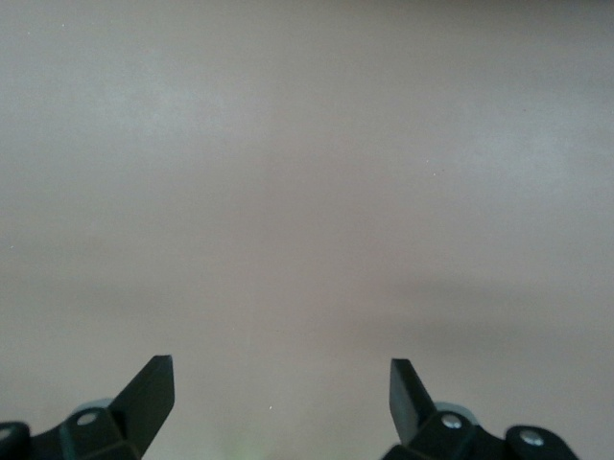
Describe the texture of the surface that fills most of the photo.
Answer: Smooth, with faint blurry reflections
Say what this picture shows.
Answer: Two black gripper fingers poke in at the bottom edge over a plain, empty greyish-beige surface with soft reflections.
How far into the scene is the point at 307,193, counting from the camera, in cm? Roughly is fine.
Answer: 59 centimeters
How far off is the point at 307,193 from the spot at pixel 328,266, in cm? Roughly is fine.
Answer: 12 centimeters
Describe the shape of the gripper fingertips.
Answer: They are angular and wedge-like, each rising to a narrow, blunt tip.
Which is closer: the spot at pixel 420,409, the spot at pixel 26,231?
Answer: the spot at pixel 420,409
